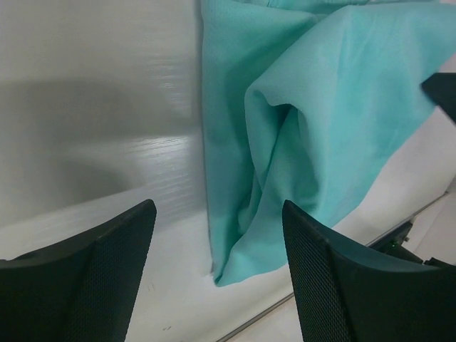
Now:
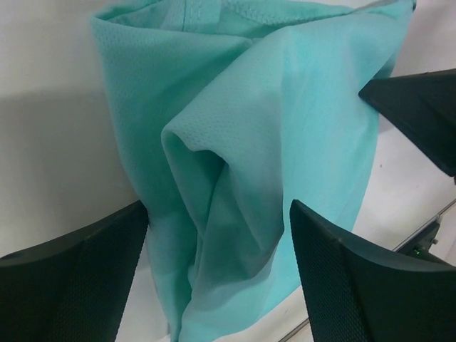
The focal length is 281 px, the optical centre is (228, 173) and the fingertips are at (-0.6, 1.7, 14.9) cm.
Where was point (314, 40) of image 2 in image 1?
[373, 21]
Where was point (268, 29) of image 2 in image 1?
[333, 7]
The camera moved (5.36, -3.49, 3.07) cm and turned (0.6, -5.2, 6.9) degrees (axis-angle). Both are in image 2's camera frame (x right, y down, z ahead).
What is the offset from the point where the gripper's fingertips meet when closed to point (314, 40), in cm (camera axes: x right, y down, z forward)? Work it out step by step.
Match in image 1: (373, 21)
Lens distortion: small
Corrected for the turn = (373, 21) rotated by (-0.6, 5.2, -6.9) degrees = (385, -1)
Disparity in x = 385 - 314 = 71 px
Pixels from centre = 385 - 228 = 157 px
Depth = (focal length * move right - pixels from centre * move ahead) / disparity = (281 * 5.36 - 157 * 3.07) / 71 = (1506.16 - 481.99) / 71 = 1024.17 / 71 = 14.4 cm
Right of the camera = (x - centre x) * depth / focal length = (314 - 228) * 14.4 / 281 = 4.4 cm
Down from the camera = (y - centre y) * depth / focal length = (40 - 173) * 14.4 / 281 = -6.8 cm
From the fingertips = (right, down, depth) - fingertips = (4.4, -6.8, 14.4) - (-0.6, 1.7, 14.9) = (5.0, -8.5, -0.5) cm
Between the fingers? no
